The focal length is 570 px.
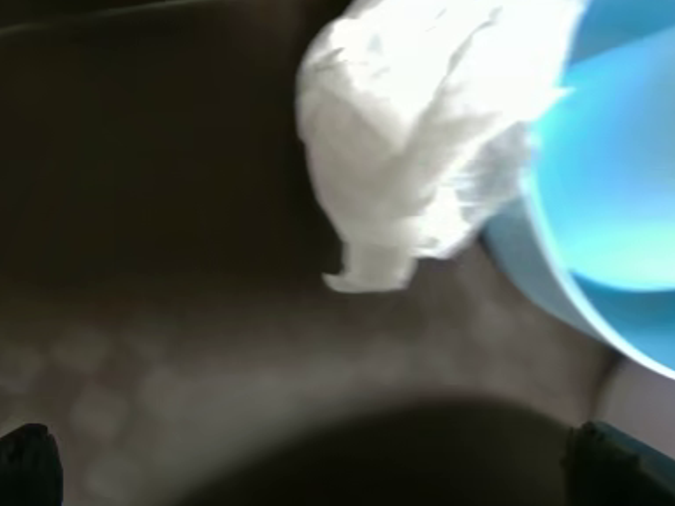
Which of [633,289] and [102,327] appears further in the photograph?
[633,289]

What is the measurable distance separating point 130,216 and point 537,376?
5.12 inches

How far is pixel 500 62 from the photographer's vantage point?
12.3 centimetres

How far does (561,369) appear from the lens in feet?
0.598

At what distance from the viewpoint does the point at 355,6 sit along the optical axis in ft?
0.445

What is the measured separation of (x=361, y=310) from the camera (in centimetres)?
16.7

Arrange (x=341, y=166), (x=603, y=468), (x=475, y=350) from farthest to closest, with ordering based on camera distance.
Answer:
(x=475, y=350)
(x=341, y=166)
(x=603, y=468)

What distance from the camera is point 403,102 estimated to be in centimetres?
12.1

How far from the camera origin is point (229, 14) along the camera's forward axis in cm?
16.1

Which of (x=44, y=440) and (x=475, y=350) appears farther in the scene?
(x=475, y=350)

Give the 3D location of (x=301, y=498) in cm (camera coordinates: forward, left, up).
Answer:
(16.0, 1.0, -6.9)

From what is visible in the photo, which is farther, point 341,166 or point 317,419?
point 317,419

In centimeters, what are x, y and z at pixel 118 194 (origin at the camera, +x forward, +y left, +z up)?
(15.1, 5.9, 1.6)

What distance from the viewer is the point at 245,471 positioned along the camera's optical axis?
15.7 centimetres

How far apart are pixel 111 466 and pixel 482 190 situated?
11.7cm

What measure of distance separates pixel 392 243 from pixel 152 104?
0.077 meters

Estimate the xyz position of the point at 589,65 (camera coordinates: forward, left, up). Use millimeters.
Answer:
(159, -69, 51)

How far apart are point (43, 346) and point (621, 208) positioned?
15.1 cm

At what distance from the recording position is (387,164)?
0.126 meters

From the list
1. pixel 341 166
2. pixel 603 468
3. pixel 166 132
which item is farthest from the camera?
pixel 166 132

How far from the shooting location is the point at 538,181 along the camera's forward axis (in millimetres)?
163

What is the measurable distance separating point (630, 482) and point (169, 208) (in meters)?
0.122

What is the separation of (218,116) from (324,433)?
94 millimetres
